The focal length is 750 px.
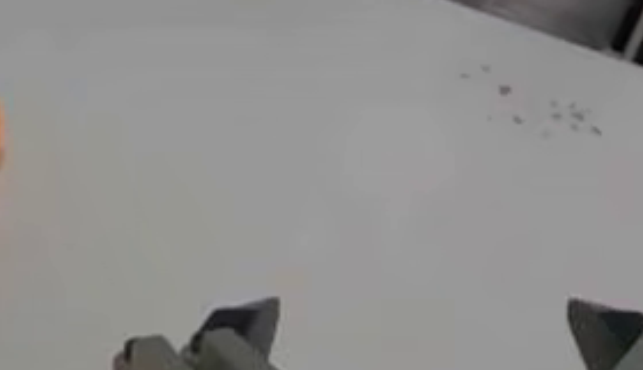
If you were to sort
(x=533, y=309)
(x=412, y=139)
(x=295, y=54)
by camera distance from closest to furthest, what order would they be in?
(x=533, y=309) < (x=412, y=139) < (x=295, y=54)

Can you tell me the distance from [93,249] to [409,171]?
0.566ft

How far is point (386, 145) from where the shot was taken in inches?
16.39

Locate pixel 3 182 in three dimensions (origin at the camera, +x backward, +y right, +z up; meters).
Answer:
(-0.318, -0.128, 0.002)

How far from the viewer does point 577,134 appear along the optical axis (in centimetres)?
48.9

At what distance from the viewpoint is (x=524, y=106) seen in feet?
1.661

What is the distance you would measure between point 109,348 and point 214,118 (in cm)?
16.1

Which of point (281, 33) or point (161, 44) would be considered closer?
point (161, 44)

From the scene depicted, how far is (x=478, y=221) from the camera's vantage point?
0.378 metres

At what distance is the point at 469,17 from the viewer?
0.622 m

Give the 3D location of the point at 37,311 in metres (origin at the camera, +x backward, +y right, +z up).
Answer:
(-0.269, -0.096, -0.042)

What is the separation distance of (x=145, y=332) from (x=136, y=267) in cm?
3.2

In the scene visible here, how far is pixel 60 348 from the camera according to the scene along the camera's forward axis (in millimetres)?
259

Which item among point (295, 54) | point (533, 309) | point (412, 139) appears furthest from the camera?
point (295, 54)

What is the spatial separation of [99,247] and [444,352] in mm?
140

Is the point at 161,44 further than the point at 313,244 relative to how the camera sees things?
Yes

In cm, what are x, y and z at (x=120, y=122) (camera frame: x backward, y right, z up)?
(-37.3, -9.6, 3.1)

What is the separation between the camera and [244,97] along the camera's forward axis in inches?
16.60

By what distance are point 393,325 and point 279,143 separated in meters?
0.128

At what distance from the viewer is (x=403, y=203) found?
1.231 ft

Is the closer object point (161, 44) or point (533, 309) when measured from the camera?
point (533, 309)

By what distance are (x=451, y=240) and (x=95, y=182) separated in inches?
6.42

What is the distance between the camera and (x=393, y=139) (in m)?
0.426
